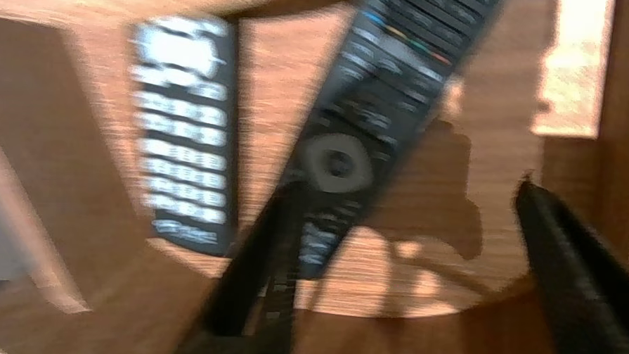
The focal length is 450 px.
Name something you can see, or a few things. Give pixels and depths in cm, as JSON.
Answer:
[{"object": "long black remote", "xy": [386, 77], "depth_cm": 18.1}]

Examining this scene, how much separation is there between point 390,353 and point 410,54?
0.512 feet

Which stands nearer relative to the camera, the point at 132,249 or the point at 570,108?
the point at 570,108

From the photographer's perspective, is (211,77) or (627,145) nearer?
(627,145)

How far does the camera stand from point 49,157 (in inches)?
9.12

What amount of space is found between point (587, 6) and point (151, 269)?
260 mm

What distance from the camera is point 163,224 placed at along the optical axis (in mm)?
250

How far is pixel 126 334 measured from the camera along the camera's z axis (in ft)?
0.80

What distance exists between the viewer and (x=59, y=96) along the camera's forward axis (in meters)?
0.23

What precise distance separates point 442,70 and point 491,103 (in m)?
0.03

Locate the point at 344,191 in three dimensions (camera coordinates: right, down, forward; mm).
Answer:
(15, 7, 210)

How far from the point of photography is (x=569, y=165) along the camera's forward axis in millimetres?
183

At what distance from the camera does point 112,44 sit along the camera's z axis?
232mm

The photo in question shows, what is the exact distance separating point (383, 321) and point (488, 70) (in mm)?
153

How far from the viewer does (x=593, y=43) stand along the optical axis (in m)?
0.16

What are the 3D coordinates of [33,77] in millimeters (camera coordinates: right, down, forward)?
(-129, -46, 223)

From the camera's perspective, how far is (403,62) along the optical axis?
176 millimetres

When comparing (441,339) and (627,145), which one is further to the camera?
(441,339)
